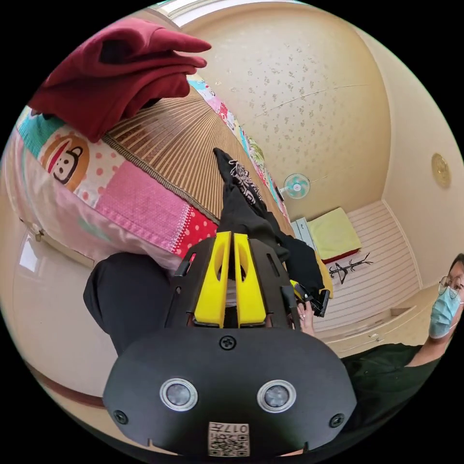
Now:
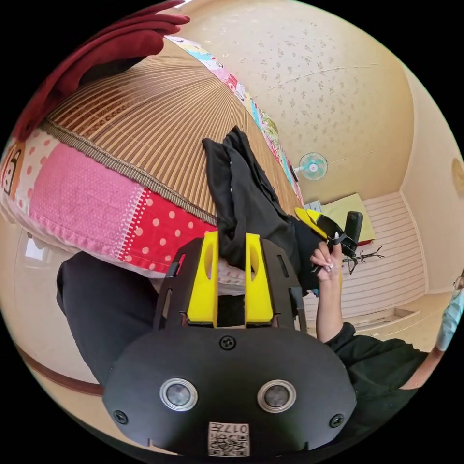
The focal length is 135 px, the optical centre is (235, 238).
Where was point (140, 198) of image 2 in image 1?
[188, 211]
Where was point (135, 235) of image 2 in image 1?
[185, 234]
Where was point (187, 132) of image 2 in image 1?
[205, 167]
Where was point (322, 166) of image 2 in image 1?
[305, 185]
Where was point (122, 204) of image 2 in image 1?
[178, 213]
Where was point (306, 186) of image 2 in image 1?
[291, 205]
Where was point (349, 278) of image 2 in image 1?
[341, 287]
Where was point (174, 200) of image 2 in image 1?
[207, 215]
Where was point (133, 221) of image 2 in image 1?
[184, 225]
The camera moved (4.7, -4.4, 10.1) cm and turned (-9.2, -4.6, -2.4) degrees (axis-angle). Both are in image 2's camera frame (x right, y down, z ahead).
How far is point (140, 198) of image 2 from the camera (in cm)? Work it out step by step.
In image 1: (188, 211)
Lens distortion: too large to triangulate
Estimated depth ~ 13.4 cm
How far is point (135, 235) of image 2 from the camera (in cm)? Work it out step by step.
In image 1: (185, 234)
Lens distortion: too large to triangulate
Estimated depth ~ 13.4 cm
